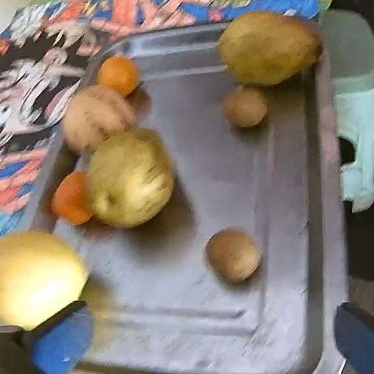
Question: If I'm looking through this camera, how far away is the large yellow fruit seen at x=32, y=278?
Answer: Seen from the camera, the large yellow fruit seen at x=32, y=278 lies at a depth of 8.1 inches.

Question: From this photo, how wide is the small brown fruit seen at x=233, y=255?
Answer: A gripper closing on the small brown fruit seen at x=233, y=255 needs an opening of about 1.0 inches.

